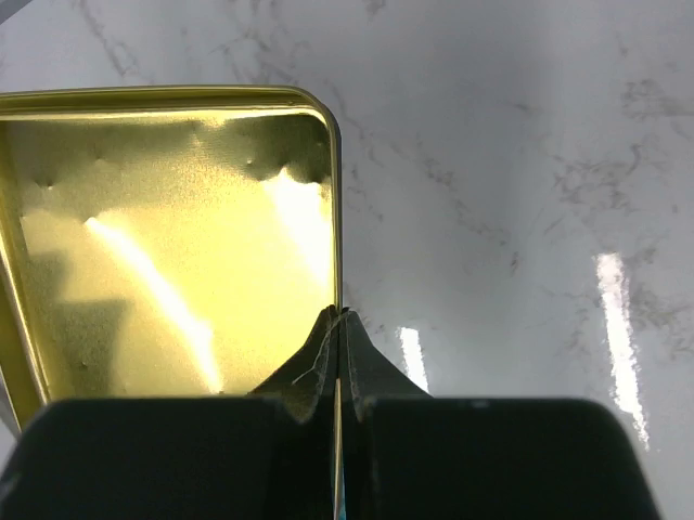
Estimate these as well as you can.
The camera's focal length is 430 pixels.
I'd like the distance from the camera to the spot at (567, 228). (Unit: centimetres) Leave out the unit.

22.6

What is the depth value of the spot at (594, 87), in centimetres? Leave out the unit.

21.1

From where this photo was taken, how far away is the spot at (667, 68), in centimetres? Leave out the unit.

19.7

Find the depth of the spot at (130, 168). (Unit: centimetres) Leave out the unit.

15.3

Tell me the distance from the viewpoint to the spot at (115, 205). (Unit: centimetres) Leave out the unit.

15.9

Would you say the spot at (667, 205) sits under 40 cm away from the camera?

Yes.

Q: distance between the spot at (594, 87) and the spot at (130, 168), in centimetres? Leave out the unit.

21.8

How far back from the lens is the spot at (94, 356), in centimetres? Leave out the unit.

18.2

